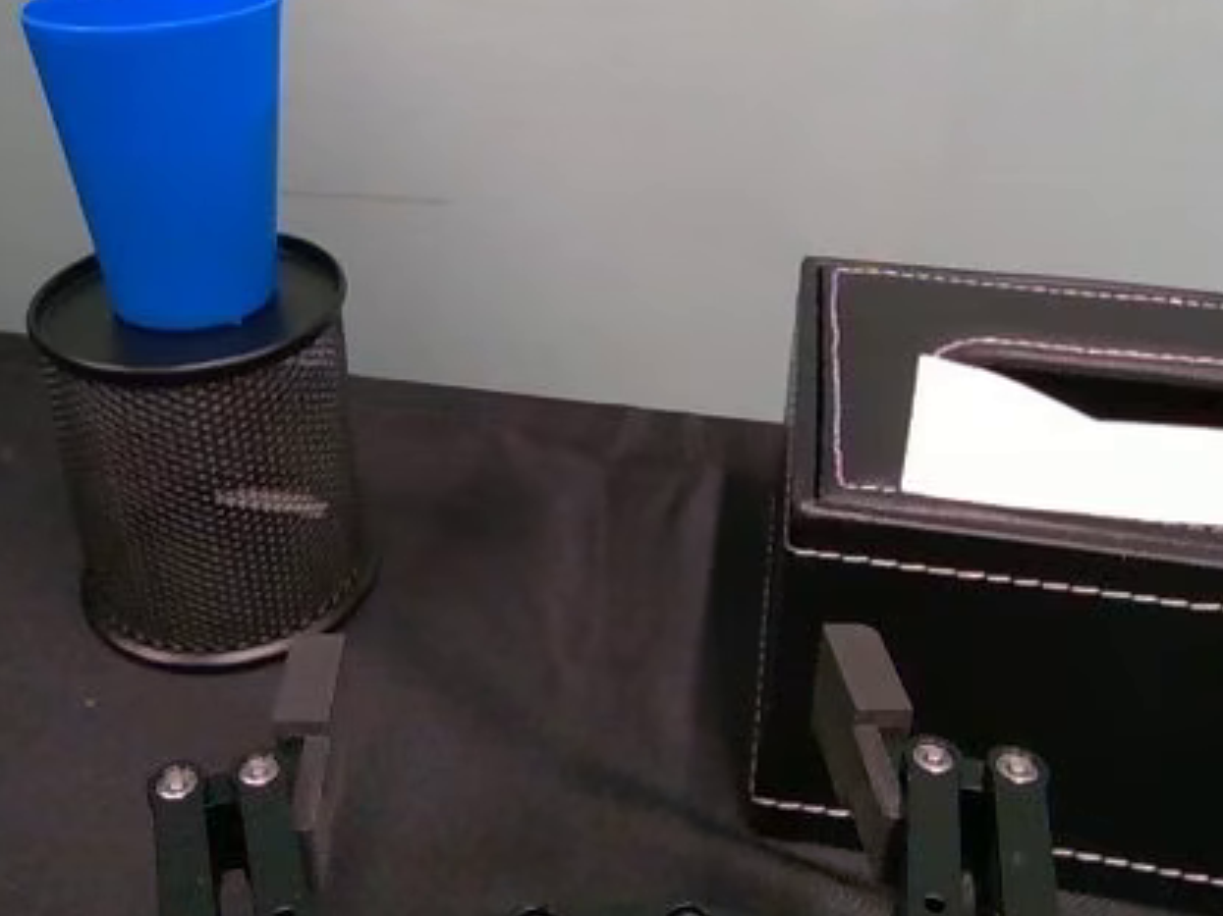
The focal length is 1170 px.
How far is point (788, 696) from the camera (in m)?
0.253
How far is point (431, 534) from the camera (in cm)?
37.3
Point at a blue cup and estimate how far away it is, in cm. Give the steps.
Pixel: (157, 63)
Edge pixels: (66, 150), (275, 150)
Size in pixels = 275 - 66 = 209 px
Actual size ≈ 5.0 cm
Distance from the camera = focal length * actual size / size in pixels = 1170 * 5.0 / 209 = 28.0 cm
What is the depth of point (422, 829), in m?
0.273
